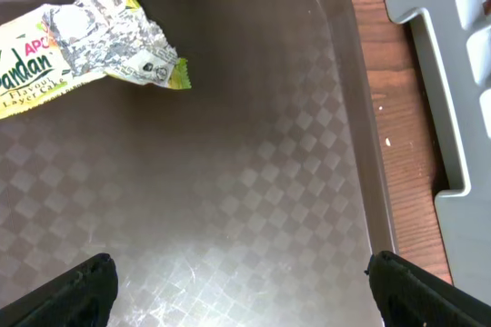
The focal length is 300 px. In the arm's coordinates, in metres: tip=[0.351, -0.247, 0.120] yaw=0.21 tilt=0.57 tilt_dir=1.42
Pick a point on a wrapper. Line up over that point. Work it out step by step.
Wrapper: at (92, 39)
Where the gripper would land: (202, 220)
Error right in the picture ≈ -0.079 m
Error up in the picture ≈ 0.124 m
Picture right, in the arm's axes = (cos(yaw), sin(yaw)) = (cos(0.21), sin(0.21)) = (0.978, 0.208)
Picture up, in the arm's axes = (-sin(yaw), cos(yaw)) = (-0.208, 0.978)
Move = error right × picture right + error up × picture up = -0.079 × (0.978, 0.208) + 0.124 × (-0.208, 0.978) = (-0.103, 0.105) m
Target = tip + move = (0.351, -0.247) + (-0.103, 0.105) = (0.248, -0.142) m
Length of the move = √((-0.103)² + 0.105²) = 0.147 m
Lined up before moving (within 0.02 m)? 0.147 ≥ 0.02, so no
